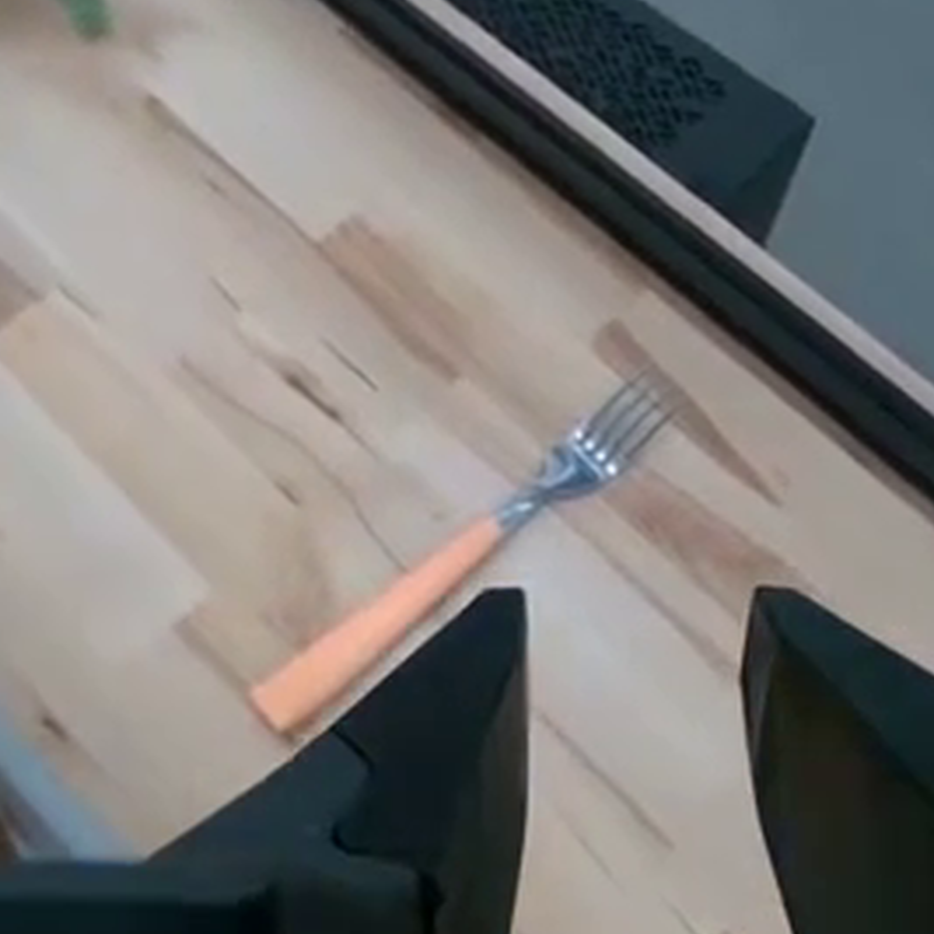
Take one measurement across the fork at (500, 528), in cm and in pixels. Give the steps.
Real size ≈ 20.3 cm
Edges: (268, 718), (664, 395)
Size in pixels = sqrt((664 - 268)^2 + (718 - 395)^2) = 511 px
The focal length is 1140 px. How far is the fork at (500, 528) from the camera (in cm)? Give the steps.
Distance from the camera = focal length * real size / size in pixels = 1140 * 20.3 / 511 = 45.3 cm
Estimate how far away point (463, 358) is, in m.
0.48
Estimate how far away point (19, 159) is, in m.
0.51
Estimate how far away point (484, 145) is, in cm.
52.7
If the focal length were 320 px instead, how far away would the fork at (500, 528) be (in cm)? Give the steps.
Distance from the camera = focal length * real size / size in pixels = 320 * 20.3 / 511 = 12.7 cm
